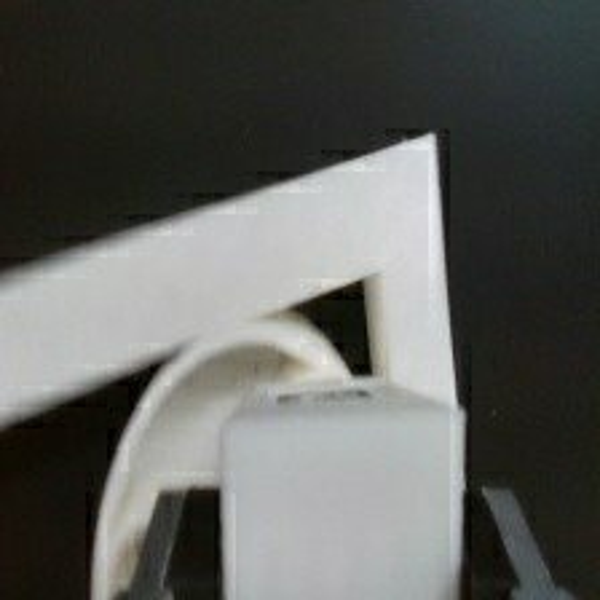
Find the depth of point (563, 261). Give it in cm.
16.9
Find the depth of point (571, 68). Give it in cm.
16.3
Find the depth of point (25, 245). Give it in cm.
15.0
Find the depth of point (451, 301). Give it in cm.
16.7
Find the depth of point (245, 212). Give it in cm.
12.8
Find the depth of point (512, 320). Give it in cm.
16.9
